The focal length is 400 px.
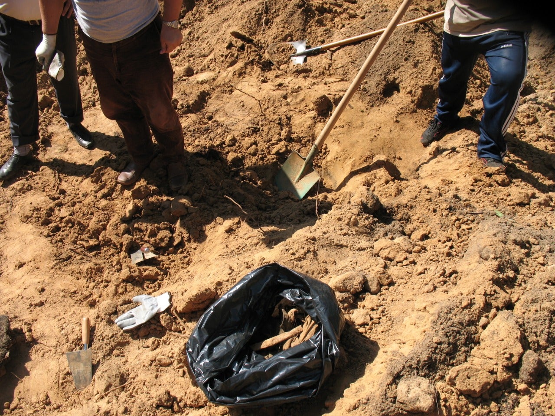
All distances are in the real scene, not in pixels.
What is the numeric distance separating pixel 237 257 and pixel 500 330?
1.53 metres

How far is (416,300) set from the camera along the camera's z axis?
221cm

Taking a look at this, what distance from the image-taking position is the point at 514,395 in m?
1.83

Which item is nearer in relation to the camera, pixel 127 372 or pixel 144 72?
pixel 127 372

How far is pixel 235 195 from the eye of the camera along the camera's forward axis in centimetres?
322

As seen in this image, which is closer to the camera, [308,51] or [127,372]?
[127,372]

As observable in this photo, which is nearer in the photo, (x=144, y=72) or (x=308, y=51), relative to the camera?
(x=144, y=72)

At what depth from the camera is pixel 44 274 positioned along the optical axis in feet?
8.95

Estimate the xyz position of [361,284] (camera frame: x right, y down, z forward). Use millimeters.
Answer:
(482, 437, 2293)

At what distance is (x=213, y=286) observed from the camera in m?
2.34

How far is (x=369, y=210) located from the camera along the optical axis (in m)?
2.79

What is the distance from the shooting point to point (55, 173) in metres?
3.50

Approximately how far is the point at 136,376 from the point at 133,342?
0.75 ft

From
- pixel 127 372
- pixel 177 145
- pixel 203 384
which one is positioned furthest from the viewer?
pixel 177 145

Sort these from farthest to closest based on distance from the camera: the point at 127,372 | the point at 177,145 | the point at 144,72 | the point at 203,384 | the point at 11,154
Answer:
the point at 11,154 > the point at 177,145 > the point at 144,72 > the point at 127,372 > the point at 203,384

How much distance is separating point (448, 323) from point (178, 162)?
2245 millimetres

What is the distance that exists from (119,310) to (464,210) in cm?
231

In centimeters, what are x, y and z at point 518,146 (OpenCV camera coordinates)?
(193, -49, 321)

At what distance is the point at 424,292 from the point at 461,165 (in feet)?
4.16

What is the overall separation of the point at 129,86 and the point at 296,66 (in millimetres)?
1989

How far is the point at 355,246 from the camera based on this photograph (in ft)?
8.46

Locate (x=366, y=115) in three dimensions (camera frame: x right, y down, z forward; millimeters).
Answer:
(836, -873, 3770)

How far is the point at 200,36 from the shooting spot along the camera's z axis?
15.1 feet
